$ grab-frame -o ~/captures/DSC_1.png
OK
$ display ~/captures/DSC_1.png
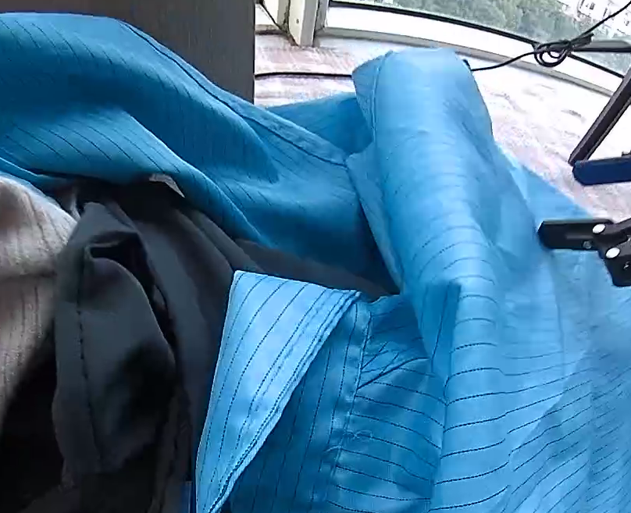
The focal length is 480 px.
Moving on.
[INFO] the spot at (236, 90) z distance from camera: 0.352 m
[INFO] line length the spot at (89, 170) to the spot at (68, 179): 0.008 m
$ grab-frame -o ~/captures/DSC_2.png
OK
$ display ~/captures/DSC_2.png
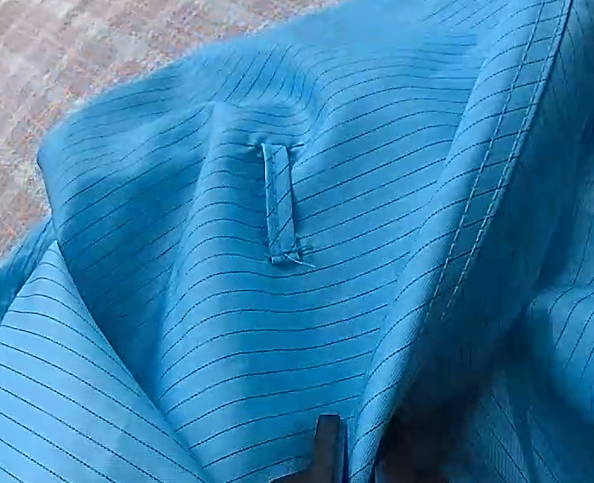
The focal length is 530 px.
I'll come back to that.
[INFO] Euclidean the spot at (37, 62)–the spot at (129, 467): 0.324 m
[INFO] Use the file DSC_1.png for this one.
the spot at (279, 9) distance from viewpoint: 0.426 m
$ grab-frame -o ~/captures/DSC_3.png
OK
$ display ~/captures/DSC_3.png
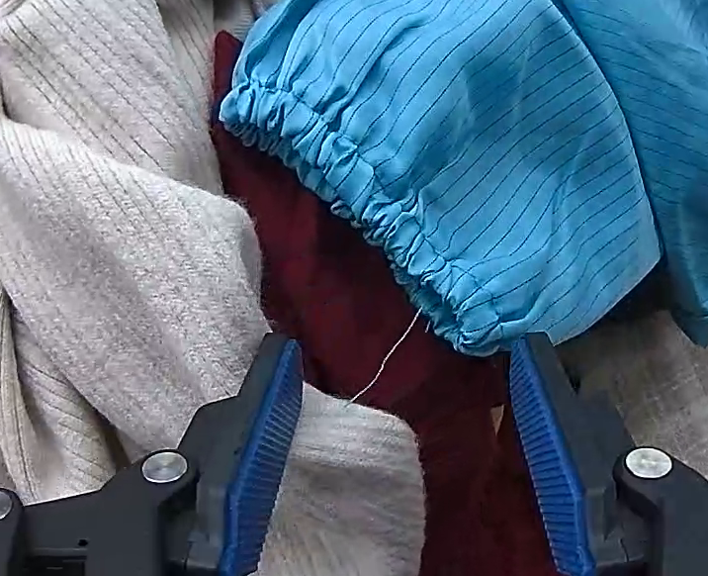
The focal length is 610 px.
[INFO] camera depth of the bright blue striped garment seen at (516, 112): 0.157 m
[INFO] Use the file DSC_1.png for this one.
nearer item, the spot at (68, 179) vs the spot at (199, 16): the spot at (68, 179)
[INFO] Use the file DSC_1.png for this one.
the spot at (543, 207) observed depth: 0.303 m
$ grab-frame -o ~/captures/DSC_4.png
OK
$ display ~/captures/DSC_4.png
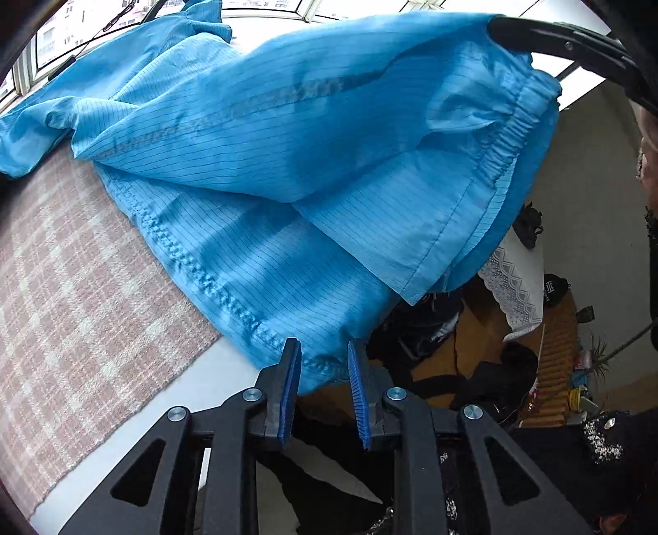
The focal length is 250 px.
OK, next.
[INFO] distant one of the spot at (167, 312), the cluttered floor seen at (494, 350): the cluttered floor seen at (494, 350)
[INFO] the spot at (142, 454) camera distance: 0.045 m
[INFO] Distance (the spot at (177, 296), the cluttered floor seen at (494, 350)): 1.142 m
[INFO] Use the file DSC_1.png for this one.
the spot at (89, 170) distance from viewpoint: 0.147 m
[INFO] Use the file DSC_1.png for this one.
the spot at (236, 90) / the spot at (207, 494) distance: 0.322 m
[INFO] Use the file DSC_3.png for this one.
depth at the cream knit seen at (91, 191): 0.129 m
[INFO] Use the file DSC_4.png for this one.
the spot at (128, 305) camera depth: 0.142 m
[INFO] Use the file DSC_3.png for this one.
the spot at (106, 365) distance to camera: 0.136 m
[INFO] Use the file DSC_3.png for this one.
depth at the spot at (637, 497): 0.071 m
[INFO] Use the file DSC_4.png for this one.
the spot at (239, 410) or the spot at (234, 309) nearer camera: the spot at (239, 410)
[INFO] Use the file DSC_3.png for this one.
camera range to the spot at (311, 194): 0.153 m
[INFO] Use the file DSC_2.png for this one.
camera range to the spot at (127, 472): 0.097 m
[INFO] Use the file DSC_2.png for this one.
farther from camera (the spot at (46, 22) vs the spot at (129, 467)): the spot at (46, 22)
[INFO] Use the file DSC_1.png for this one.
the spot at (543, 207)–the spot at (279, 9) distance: 0.296 m
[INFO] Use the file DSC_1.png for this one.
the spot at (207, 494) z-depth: 0.086 m
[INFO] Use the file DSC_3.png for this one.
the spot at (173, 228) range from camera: 0.133 m
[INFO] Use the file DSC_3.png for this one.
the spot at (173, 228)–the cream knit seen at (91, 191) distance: 0.021 m
